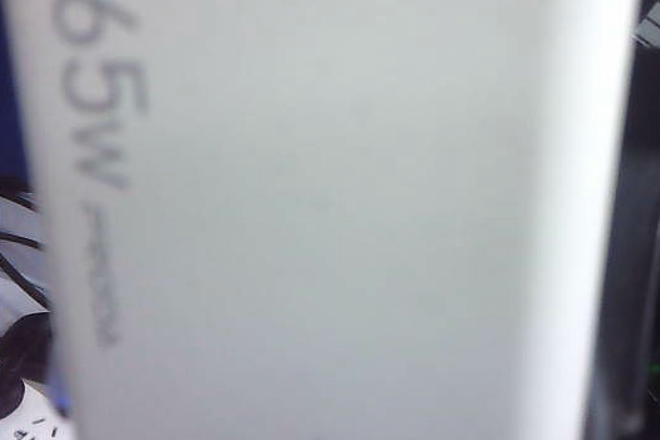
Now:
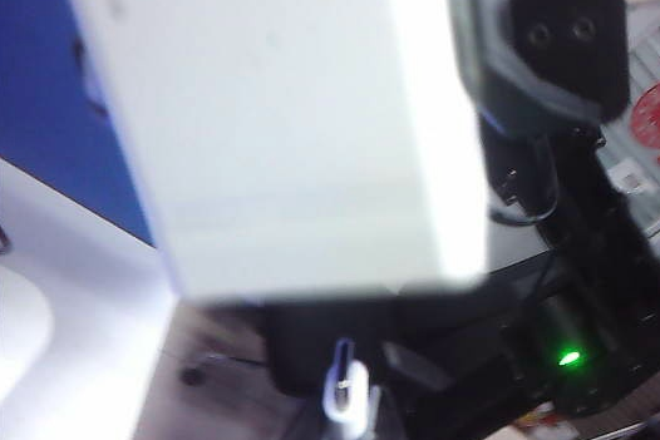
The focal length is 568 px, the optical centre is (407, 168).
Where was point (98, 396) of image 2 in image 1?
out of view
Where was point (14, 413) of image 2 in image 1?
out of view
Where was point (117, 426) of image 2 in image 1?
out of view
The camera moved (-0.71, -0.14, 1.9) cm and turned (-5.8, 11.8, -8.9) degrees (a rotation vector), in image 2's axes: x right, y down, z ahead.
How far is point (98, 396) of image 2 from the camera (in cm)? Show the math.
Match in image 1: out of view, so can't triangulate
Depth ≈ 52.5 cm
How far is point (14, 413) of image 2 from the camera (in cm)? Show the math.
Match in image 1: out of view, so can't triangulate
Depth ≈ 45.0 cm
